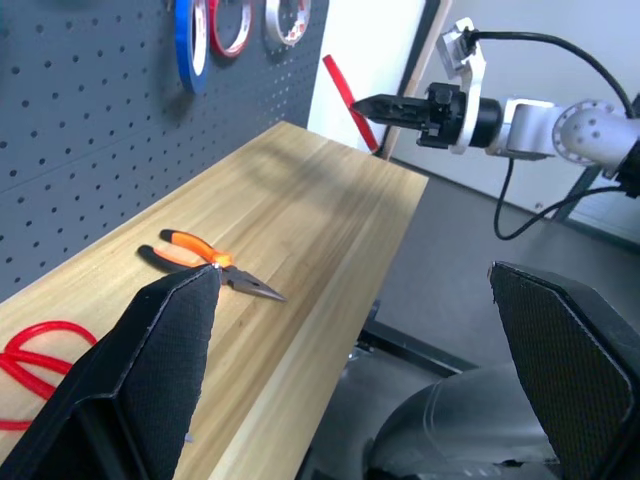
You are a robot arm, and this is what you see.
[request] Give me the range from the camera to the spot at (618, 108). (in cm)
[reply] approx. 34.9 centimeters
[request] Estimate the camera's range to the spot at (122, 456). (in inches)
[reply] approx. 2.4 inches
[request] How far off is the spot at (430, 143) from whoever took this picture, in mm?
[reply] approx. 411 millimeters
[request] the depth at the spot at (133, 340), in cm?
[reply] approx. 6.6 centimeters
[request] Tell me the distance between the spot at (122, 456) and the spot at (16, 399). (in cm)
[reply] approx. 29.9 centimeters
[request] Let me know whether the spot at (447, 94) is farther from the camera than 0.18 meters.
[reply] yes
